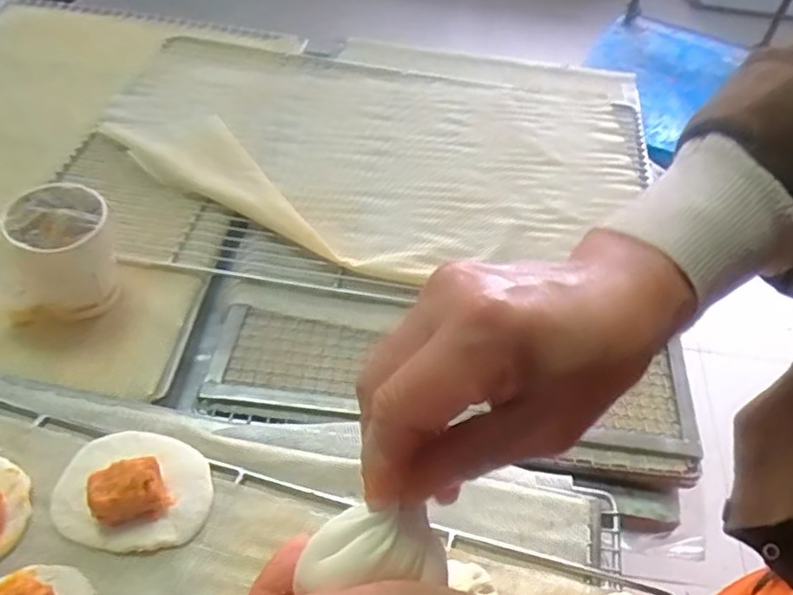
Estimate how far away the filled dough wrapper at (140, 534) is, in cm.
41.0
